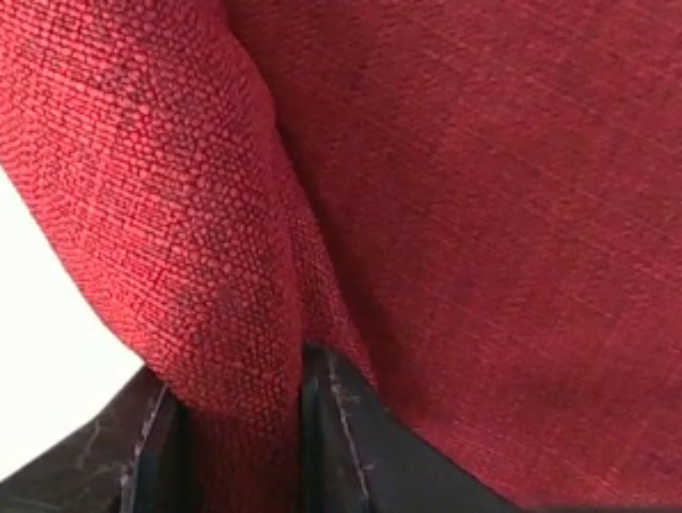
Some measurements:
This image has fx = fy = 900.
- Compare the depth of the spot at (x=46, y=369) and the spot at (x=559, y=111). Which is farther?
- The spot at (x=46, y=369).
- Pick the nearer of the spot at (x=445, y=504) and the spot at (x=230, y=234).
- The spot at (x=445, y=504).
- Of the napkin @ (x=635, y=56) and the spot at (x=470, y=395), which lies nearer to the camera?
- The napkin @ (x=635, y=56).
- Give an estimate of the distance between the spot at (x=543, y=433) and the spot at (x=559, y=111). (Unit: cm)
- Approx. 5.1 cm.
- Give the depth of the spot at (x=477, y=177) relative to the camera. (Unit: cm)
- Approx. 13.3 cm.
- Depth to the spot at (x=543, y=433), please. (Unit: cm)
- Approx. 14.4 cm.
- Length of the straight line joining the spot at (x=230, y=234) and the spot at (x=477, y=177)? (Unit: cm)
- Approx. 3.9 cm.
